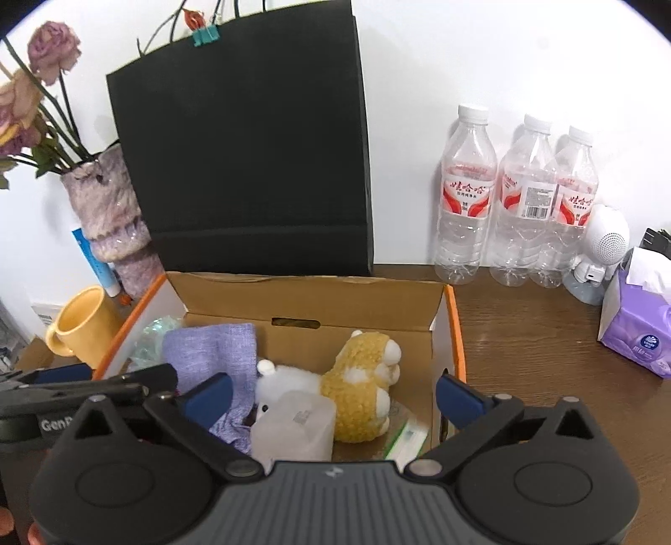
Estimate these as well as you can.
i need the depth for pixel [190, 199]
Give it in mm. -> I'd say 283 millimeters.
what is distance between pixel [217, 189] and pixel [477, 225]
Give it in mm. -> About 285 millimeters, straight-line.
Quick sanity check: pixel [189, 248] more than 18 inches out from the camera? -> no
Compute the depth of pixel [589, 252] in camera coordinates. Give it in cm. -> About 32.0 centimeters from the camera.
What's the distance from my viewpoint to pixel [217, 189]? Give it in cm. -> 27.3 centimeters from the camera.
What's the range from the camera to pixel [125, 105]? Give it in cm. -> I'd say 21.2 centimeters.
